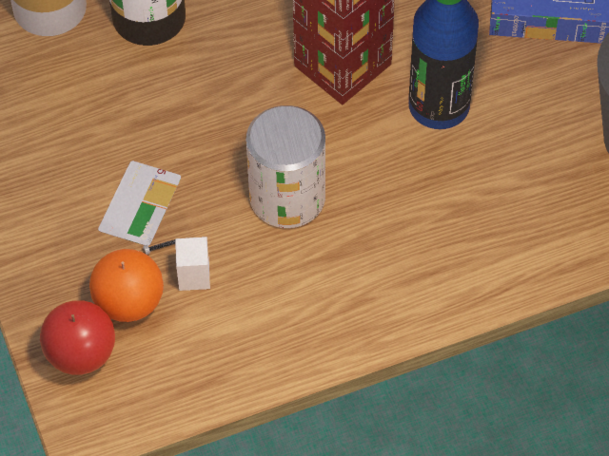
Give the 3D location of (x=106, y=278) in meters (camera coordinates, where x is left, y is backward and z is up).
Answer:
(0.183, -1.881, -0.047)

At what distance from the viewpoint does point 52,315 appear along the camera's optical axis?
186.3 cm

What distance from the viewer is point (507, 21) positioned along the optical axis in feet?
6.80

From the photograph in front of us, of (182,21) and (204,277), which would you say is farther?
(182,21)

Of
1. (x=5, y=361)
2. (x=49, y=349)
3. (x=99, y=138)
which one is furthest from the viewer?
(x=5, y=361)

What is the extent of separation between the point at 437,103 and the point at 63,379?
1.482 feet

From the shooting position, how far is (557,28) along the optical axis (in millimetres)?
2074

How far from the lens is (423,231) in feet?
6.47

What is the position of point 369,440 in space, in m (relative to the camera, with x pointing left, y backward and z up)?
(-0.088, -2.749, -0.286)

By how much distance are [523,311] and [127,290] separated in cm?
37.3

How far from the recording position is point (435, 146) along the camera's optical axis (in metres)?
2.02

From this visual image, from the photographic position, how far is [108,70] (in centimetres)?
207.6

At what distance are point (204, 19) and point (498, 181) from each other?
0.35 metres

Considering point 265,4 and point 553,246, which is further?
point 265,4

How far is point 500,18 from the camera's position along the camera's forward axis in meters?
2.07

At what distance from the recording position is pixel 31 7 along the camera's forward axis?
206.0cm

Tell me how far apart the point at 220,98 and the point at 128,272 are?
0.26 metres

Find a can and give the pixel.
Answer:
(286, 166)
